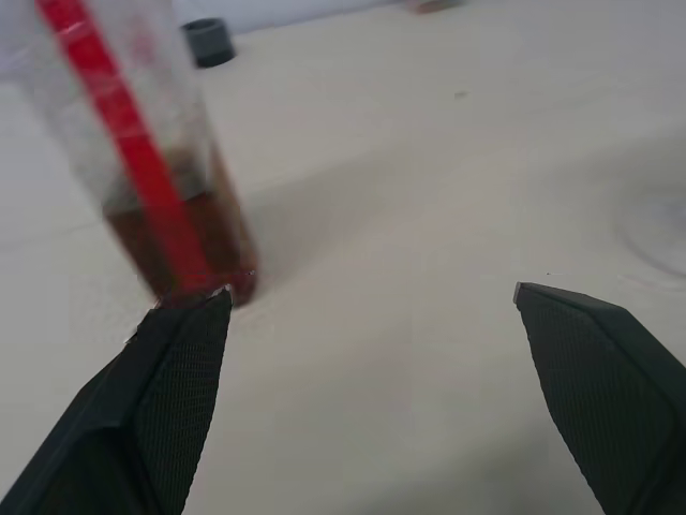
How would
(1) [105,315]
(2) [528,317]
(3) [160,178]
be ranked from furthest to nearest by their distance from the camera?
(1) [105,315], (3) [160,178], (2) [528,317]

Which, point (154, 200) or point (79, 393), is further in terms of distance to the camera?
point (154, 200)

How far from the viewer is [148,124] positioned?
0.136 metres

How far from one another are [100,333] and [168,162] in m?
0.101

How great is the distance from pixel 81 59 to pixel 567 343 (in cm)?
14.3

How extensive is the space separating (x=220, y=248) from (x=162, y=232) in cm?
2.3

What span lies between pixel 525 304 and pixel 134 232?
0.137m

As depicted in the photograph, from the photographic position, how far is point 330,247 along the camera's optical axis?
0.720 ft

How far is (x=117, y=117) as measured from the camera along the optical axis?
13.0cm

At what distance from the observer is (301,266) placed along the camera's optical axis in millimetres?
213

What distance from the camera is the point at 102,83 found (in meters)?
0.123

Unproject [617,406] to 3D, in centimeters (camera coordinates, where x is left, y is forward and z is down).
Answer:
(-4.4, 6.7, 2.4)

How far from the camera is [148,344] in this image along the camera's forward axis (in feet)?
0.222

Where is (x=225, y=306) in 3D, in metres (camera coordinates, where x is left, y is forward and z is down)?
(0.027, 0.097, 0.011)

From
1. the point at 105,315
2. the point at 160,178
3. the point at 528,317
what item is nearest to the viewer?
the point at 528,317

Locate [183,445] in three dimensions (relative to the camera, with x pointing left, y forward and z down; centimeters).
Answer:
(2.7, 7.0, 3.1)

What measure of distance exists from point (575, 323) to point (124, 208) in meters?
0.146

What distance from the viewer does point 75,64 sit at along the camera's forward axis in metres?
0.119

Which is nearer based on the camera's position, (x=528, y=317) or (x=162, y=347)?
(x=162, y=347)

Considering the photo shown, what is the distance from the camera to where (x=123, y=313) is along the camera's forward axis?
0.665ft

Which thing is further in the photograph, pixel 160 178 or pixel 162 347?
pixel 160 178

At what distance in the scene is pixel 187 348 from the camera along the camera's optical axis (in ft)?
0.239
